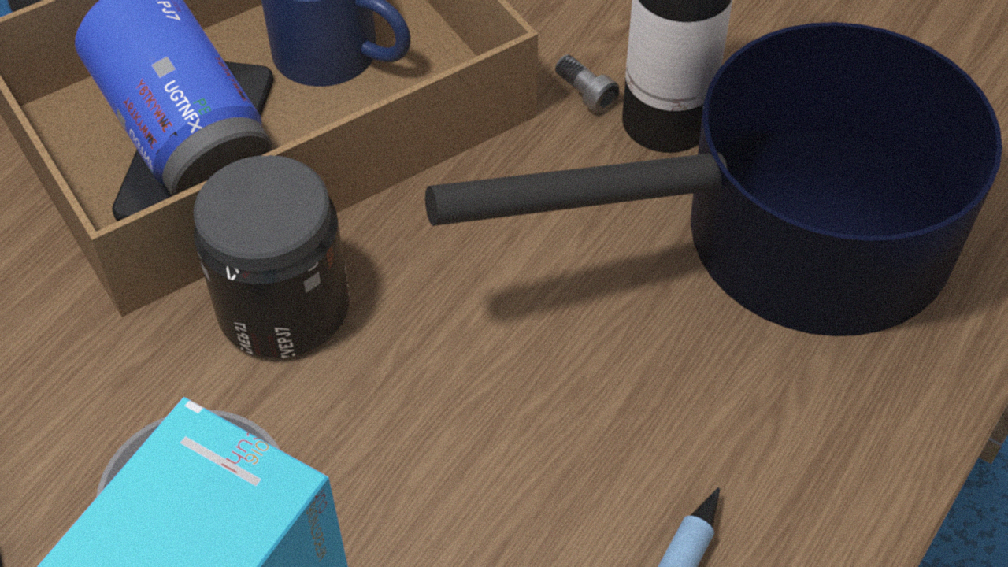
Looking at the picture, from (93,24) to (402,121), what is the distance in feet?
0.649

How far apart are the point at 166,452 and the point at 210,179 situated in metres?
0.377

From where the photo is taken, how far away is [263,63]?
974 mm

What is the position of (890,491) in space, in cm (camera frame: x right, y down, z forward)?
(21.3, 11.4, 77.9)

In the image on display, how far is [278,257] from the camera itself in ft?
2.487

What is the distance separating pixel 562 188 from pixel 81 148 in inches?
13.83

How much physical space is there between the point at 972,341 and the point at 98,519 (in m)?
0.579

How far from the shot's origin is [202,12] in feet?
3.227

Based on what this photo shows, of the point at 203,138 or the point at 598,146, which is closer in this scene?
the point at 203,138

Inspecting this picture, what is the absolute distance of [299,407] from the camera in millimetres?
812

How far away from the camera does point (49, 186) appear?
0.874 meters

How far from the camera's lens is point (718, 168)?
796 mm

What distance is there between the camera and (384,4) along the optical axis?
0.911 metres

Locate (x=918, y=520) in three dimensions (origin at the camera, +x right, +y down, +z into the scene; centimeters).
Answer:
(22.5, 12.8, 76.8)

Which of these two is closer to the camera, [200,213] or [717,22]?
[200,213]

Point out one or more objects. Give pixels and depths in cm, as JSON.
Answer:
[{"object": "jar", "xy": [272, 256], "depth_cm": 75.6}, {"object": "pot", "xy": [815, 163], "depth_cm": 91.6}]

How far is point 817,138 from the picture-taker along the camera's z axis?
92.9 centimetres

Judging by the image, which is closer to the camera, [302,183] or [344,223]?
[302,183]
